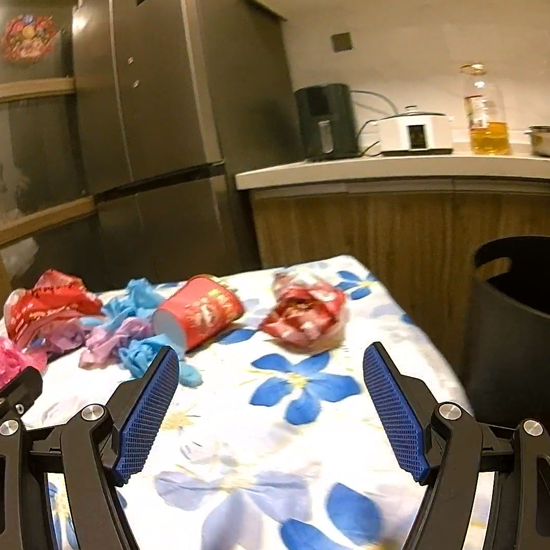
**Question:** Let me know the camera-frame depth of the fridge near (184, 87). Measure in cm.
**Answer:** about 79.1 cm

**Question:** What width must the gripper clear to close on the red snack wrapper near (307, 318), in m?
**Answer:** about 0.074 m

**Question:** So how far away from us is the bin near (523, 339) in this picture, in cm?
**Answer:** about 17.3 cm

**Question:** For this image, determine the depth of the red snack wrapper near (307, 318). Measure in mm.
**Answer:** about 307 mm

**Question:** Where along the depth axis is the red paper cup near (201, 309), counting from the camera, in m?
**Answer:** about 0.319 m

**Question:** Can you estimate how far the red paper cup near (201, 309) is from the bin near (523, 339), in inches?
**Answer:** about 11.7 in

